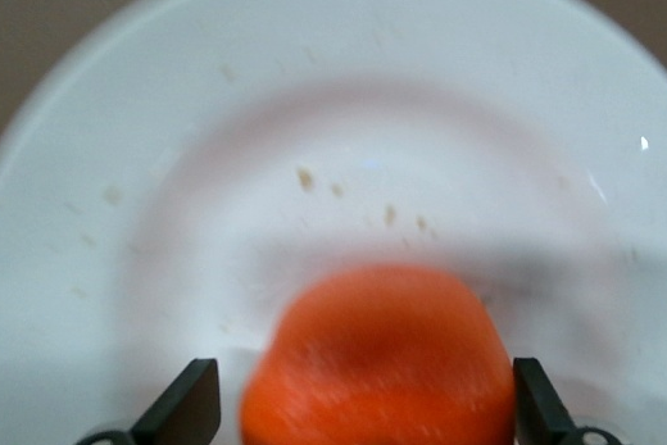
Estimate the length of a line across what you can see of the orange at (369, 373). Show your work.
Physical size ≈ 6.8 cm
Edges: (254, 373), (512, 373)
Size in pixels = 512 − 254 = 258 px
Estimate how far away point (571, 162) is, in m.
0.158
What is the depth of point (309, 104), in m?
0.159
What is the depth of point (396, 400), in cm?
11.6
